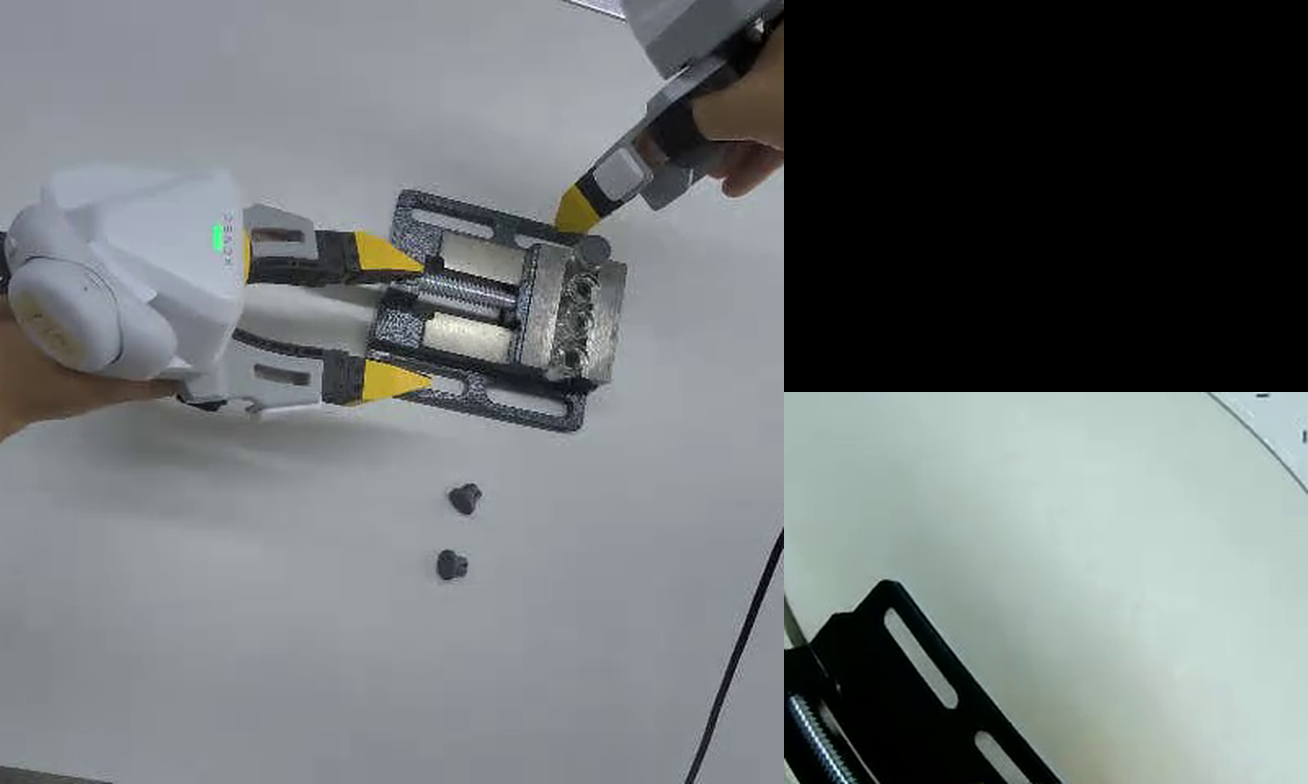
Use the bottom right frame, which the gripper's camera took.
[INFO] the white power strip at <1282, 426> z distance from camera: 14 centimetres
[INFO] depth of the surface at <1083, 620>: 15 centimetres
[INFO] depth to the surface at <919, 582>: 17 centimetres
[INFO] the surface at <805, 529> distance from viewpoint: 19 centimetres
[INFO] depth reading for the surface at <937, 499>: 17 centimetres
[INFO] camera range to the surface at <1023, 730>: 15 centimetres
